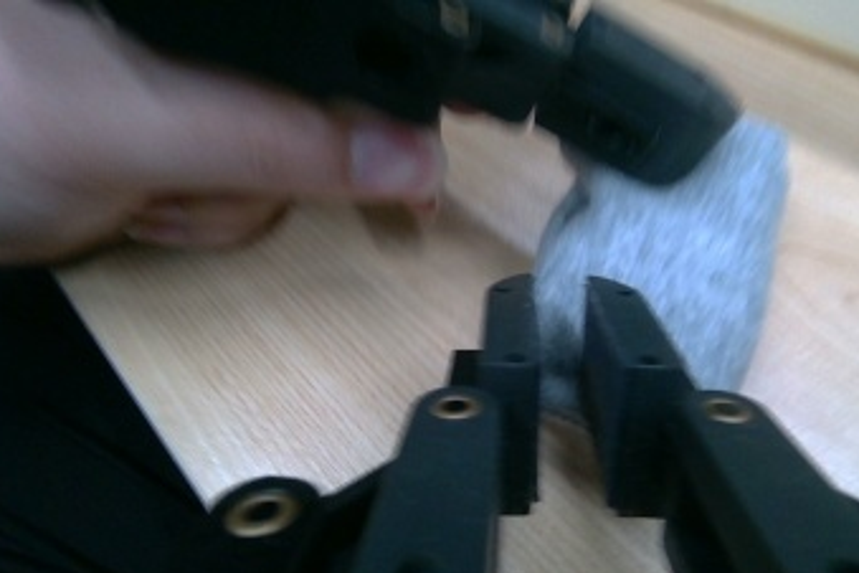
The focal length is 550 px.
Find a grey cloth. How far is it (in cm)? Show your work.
Position in the image: (680, 239)
Edges: (539, 276), (774, 259)
Apparent size = √((774 − 539)² + (276 − 259)²) = 236 px
True size ≈ 4.4 cm
Depth = focal length × true size ÷ apparent size = 550 × 4.4 ÷ 236 = 10.3 cm
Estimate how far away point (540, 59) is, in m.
0.097
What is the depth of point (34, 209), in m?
0.120
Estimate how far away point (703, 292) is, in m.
0.097
